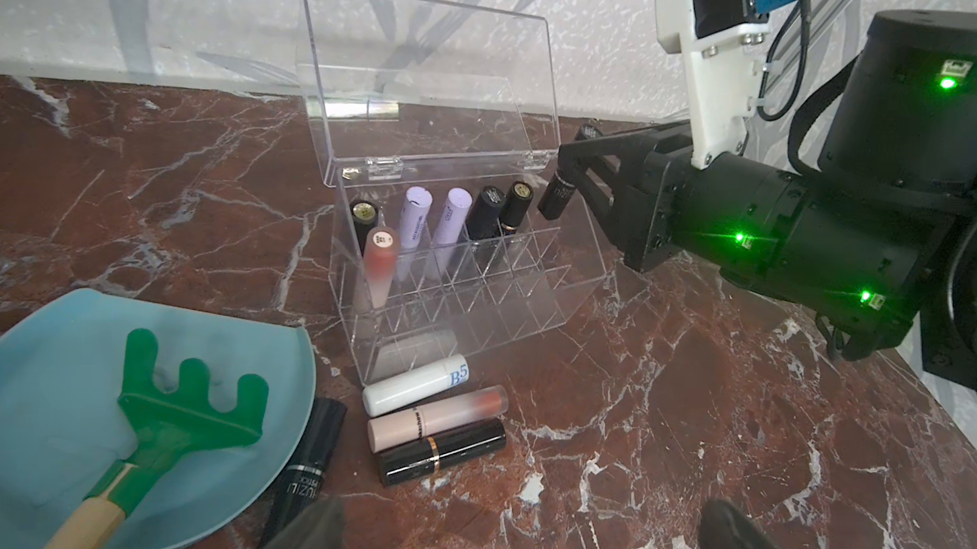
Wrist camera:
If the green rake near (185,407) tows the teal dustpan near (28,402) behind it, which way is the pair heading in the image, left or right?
right
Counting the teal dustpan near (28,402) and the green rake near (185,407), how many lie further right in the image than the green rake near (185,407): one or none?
none
